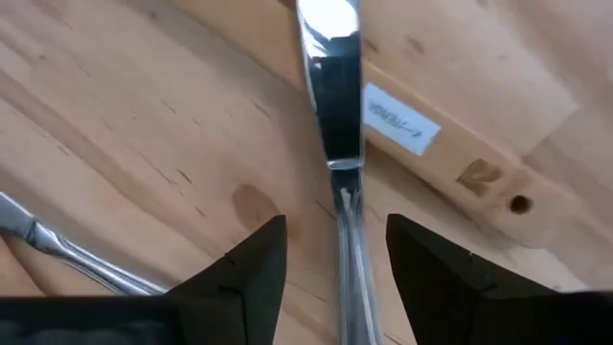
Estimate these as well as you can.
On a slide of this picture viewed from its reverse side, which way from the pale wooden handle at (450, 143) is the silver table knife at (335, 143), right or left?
Right
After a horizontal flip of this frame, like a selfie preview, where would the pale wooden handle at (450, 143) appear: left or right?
Left
